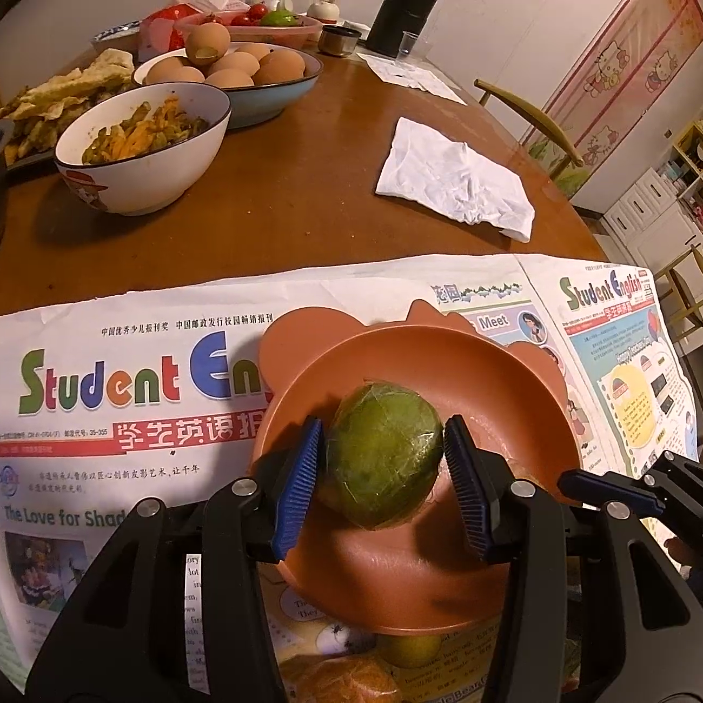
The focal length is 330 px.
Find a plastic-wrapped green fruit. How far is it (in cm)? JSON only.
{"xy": [386, 460], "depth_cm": 10.2}
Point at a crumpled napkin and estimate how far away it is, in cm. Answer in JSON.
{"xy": [459, 179], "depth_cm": 28.1}
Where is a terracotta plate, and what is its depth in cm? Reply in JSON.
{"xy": [492, 373], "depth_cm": 16.5}
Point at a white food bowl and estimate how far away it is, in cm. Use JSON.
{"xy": [146, 146], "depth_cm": 14.4}
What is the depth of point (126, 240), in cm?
14.6
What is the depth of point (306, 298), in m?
0.162
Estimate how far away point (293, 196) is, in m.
0.204
